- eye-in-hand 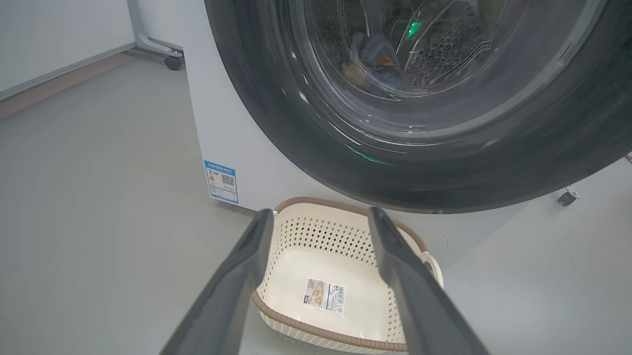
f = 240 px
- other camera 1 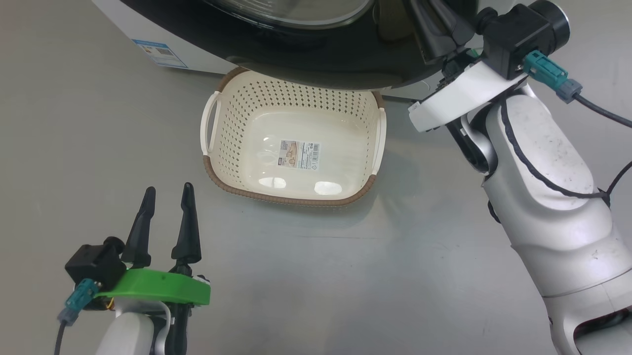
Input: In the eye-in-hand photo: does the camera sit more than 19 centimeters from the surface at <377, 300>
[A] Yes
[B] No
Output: A
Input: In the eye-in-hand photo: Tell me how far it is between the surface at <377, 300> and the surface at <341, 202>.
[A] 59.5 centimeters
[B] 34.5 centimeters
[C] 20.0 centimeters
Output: C
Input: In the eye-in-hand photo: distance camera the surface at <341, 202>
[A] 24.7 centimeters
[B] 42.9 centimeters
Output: B
